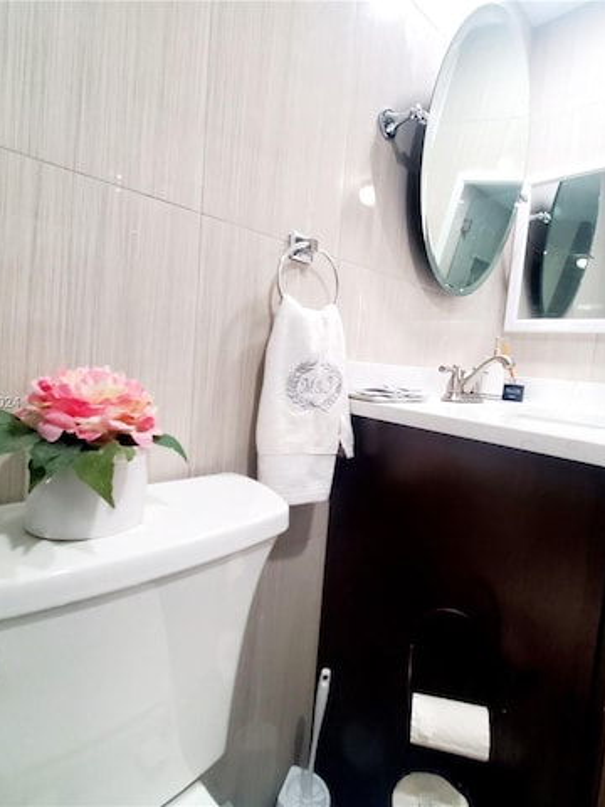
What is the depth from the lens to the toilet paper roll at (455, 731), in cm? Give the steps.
Opposite edges: (409, 719), (491, 735)
True size across the view ≈ 13.4 cm
Size in pixels = √((491 - 409)² + (735 - 719)²) = 84 px
Focal length ≈ 410 px
Distance from the camera = focal length × true size / size in pixels = 410 × 13.4 / 84 = 65.4 cm
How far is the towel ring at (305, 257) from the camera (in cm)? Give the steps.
Opposite edges: (289, 234), (336, 305)
True size across the view ≈ 16.1 cm
Size in pixels = √((336 - 289)² + (305 - 234)²) = 85 px
Distance from the camera = focal length × true size / size in pixels = 410 × 16.1 / 85 = 77.7 cm
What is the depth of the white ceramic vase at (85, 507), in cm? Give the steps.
Opposite edges: (24, 522), (147, 484)
True size across the view ≈ 13.9 cm
Size in pixels = √((147 - 24)² + (522 - 484)²) = 129 px
Distance from the camera = focal length × true size / size in pixels = 410 × 13.9 / 129 = 44.2 cm
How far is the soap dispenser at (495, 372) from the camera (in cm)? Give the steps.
Opposite edges: (507, 342), (486, 397)
True size across the view ≈ 18.7 cm
Size in pixels = √((507 - 486)² + (397 - 342)²) = 59 px
Distance from the camera = focal length × true size / size in pixels = 410 × 18.7 / 59 = 129.9 cm
